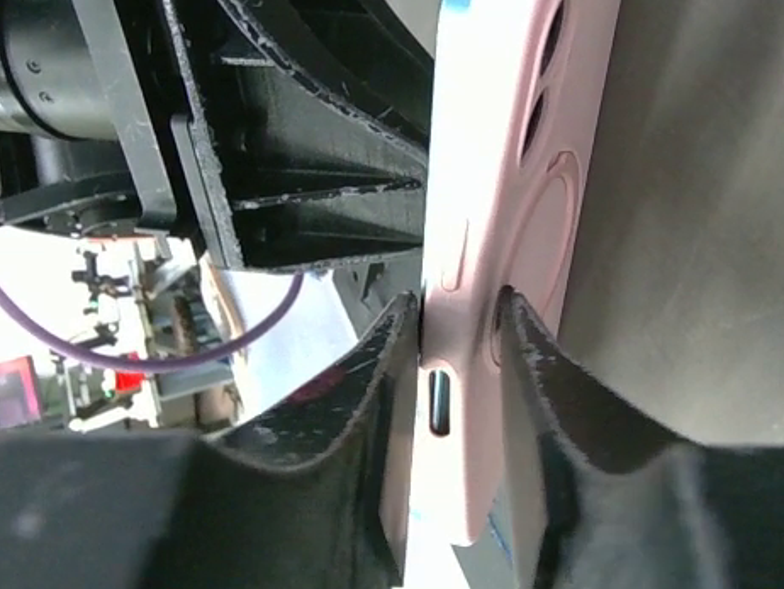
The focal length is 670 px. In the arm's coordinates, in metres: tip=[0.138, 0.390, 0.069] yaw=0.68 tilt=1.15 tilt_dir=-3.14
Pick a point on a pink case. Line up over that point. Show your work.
Pink case: pixel (530, 11)
Spot straight below the gripper: (649, 265)
Offset right in the image ≈ 0.023 m (as if seen from straight overhead; perspective puts the point's pixel left of the landing spot)
Offset up in the image ≈ 0.063 m
Image right, in the arm's axes = (cos(yaw), sin(yaw)) = (cos(0.68), sin(0.68)) = (0.778, 0.629)
Image up, in the arm's axes = (-sin(yaw), cos(yaw)) = (-0.629, 0.778)
Move = offset right × image right + offset up × image up = 0.023 × (0.778, 0.629) + 0.063 × (-0.629, 0.778) = (-0.022, 0.063) m
Goal = tip + move = (0.138, 0.390) + (-0.022, 0.063) = (0.116, 0.453) m
Length of the move = √((-0.022)² + 0.063²) = 0.067 m
Lined up already (within 0.02 m)? 0.067 ≥ 0.02, so no
